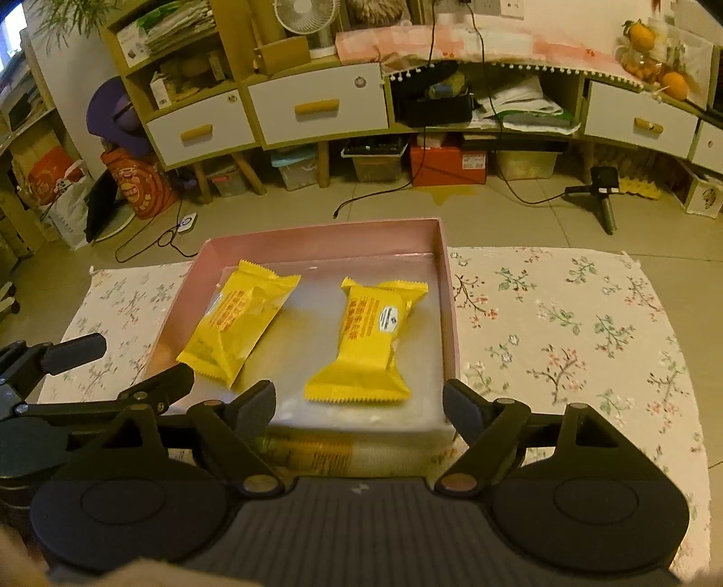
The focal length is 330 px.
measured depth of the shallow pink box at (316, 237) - 332 mm.
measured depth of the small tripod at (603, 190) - 695 mm.
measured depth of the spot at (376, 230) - 320 mm.
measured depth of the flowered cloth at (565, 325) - 260 mm.
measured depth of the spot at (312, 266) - 349 mm.
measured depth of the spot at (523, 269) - 306 mm.
